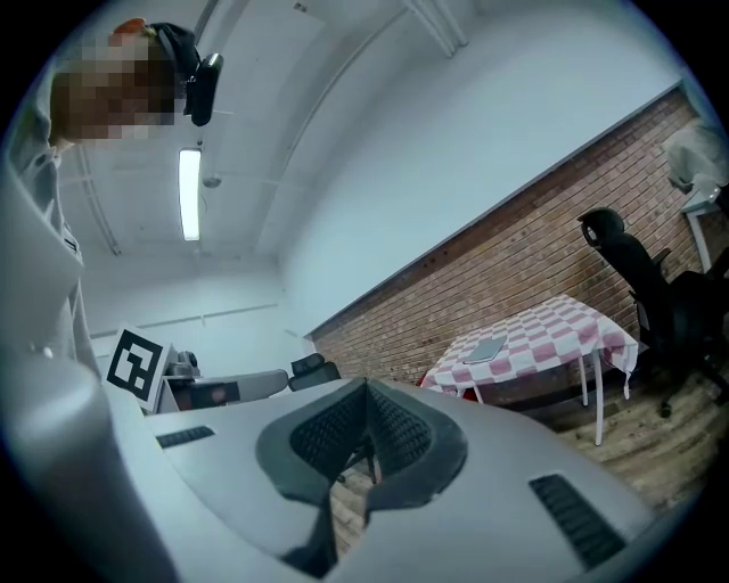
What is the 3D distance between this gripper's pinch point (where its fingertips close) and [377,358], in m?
1.847

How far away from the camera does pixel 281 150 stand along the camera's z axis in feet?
4.983

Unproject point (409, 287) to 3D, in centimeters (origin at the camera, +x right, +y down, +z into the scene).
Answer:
(36.6, -3.9, 147.5)

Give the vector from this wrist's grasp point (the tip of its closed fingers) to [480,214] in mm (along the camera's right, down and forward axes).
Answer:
(714, -540, 810)

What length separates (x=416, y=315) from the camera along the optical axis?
145.8 cm

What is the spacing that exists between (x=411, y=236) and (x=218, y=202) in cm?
241.8

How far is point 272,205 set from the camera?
2101mm

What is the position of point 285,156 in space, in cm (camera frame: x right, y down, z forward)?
(-96.4, -159.3, 160.0)

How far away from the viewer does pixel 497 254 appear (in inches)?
38.65

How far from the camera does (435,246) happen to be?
1.163 meters

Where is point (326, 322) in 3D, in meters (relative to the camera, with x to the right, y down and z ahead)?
(-0.595, 0.446, 2.433)

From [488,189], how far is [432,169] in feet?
1.427

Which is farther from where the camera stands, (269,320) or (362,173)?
(269,320)

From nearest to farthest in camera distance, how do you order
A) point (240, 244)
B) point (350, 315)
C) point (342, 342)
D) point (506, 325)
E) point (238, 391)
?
point (238, 391) < point (506, 325) < point (350, 315) < point (342, 342) < point (240, 244)

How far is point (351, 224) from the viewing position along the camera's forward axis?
167.1 cm

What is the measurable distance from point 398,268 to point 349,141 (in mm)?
1546

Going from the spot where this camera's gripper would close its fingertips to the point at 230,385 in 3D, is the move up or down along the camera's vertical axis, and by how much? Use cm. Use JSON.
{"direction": "down", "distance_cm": 3.7}

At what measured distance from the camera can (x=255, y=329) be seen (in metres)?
2.372

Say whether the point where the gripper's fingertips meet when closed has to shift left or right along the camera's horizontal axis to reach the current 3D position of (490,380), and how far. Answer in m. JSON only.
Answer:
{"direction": "right", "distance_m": 0.514}

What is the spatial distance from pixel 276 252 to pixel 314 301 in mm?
1543

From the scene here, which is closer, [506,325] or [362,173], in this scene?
[506,325]

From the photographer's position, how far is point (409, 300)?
148.9 centimetres

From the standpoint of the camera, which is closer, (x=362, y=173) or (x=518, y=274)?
(x=518, y=274)

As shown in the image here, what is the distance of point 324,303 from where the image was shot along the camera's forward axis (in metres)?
2.161

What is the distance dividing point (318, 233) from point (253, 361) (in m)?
2.034

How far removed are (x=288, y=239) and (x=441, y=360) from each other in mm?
2799

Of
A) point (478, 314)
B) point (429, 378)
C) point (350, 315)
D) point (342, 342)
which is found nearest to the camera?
point (429, 378)
